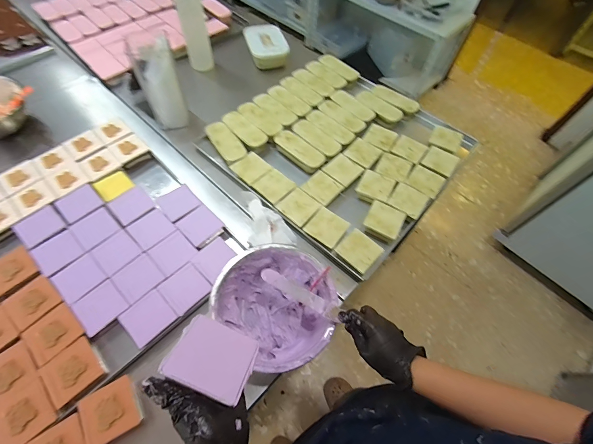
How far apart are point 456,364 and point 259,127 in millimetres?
1217

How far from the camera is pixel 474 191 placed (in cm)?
161.6

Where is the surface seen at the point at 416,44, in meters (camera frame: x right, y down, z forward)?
(0.686, -1.014, 1.688)

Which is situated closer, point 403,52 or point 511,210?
point 511,210

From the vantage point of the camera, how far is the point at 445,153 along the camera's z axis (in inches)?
31.48

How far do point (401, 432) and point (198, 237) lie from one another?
1.729 feet

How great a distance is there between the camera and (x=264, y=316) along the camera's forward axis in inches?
23.86

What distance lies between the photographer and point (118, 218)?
27.03 inches

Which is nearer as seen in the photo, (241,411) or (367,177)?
(241,411)

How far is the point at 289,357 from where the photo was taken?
1.812ft

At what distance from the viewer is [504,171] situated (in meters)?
1.712

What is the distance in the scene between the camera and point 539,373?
1.204 meters

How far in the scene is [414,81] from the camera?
1.834 m

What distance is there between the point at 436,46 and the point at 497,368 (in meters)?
1.572

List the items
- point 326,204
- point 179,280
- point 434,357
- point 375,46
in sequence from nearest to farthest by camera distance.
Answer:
1. point 179,280
2. point 326,204
3. point 434,357
4. point 375,46

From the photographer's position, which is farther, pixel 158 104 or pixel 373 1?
pixel 373 1

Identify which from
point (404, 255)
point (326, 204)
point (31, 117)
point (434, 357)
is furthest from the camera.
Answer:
point (404, 255)

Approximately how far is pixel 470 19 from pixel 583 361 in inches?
67.26

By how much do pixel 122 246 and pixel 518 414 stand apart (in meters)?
0.734

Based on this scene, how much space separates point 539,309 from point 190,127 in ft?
5.354

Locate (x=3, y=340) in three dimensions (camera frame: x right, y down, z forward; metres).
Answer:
(-0.538, 0.218, 0.542)

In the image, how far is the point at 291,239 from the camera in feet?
2.296

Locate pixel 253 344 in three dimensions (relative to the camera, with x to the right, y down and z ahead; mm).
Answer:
(-53, 151, 364)
